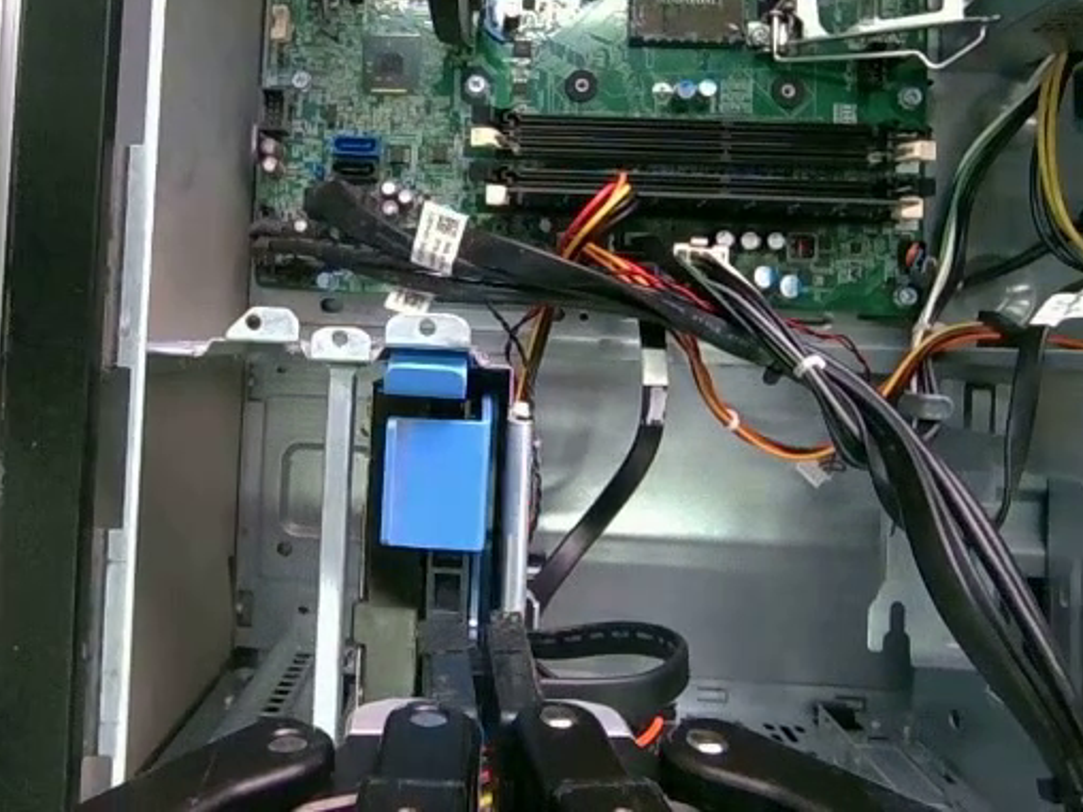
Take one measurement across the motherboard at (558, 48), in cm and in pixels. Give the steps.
Actual size ~ 22.7 cm
Edge pixels: (265, 44), (902, 53)
Size in pixels = sqrt((902 - 265)**2 + (53 - 44)**2) = 637 px
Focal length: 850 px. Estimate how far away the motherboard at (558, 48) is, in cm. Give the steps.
Distance from the camera = focal length * actual size / size in pixels = 850 * 22.7 / 637 = 30.3 cm
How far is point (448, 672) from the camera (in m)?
0.138
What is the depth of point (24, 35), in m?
0.164
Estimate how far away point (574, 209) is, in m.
0.300
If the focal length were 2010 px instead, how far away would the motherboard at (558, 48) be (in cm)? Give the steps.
Distance from the camera = focal length * actual size / size in pixels = 2010 * 22.7 / 637 = 71.6 cm
